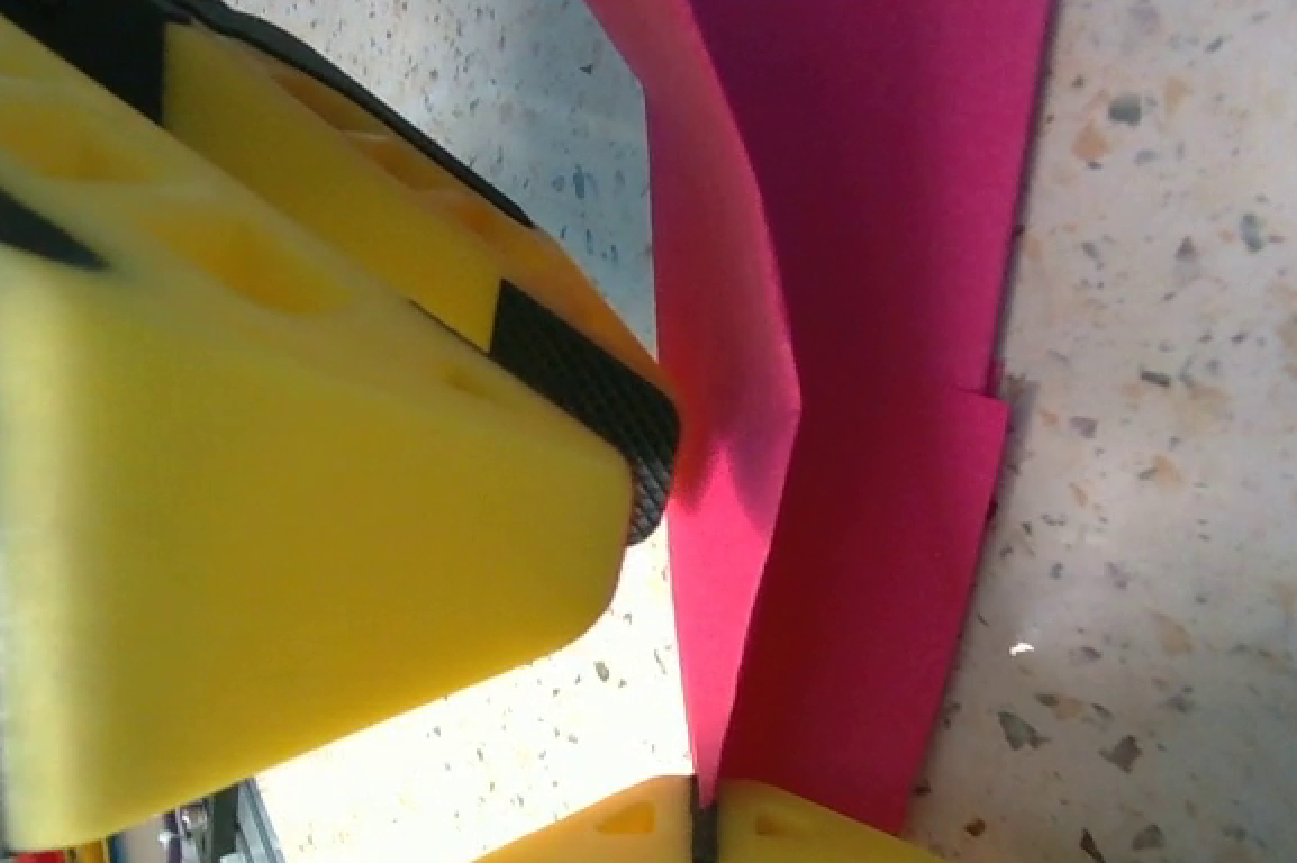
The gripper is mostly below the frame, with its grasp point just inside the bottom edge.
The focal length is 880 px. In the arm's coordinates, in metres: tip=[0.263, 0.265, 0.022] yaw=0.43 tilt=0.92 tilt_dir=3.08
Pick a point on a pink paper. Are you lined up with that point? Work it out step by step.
Pink paper: at (875, 75)
Where the gripper would land, going straight down: (812, 785)
Gap right in the picture ≈ 0.013 m
Gap up in the picture ≈ 0.077 m
Picture right, in the arm's axes = (cos(yaw), sin(yaw)) = (cos(0.43), sin(0.43)) = (0.909, 0.417)
Picture up, in the arm's axes = (-sin(yaw), cos(yaw)) = (-0.417, 0.909)
Move = gap right · picture right + gap up · picture up = 0.013 · (0.909, 0.417) + 0.077 · (-0.417, 0.909) = (-0.020, 0.075) m
New position = tip + move = (0.263, 0.265) + (-0.020, 0.075) = (0.243, 0.340) m
Distance to move = √((-0.020)² + 0.075²) = 0.078 m
Lined up (within 0.02 m)? 0.078 ≥ 0.02, so no
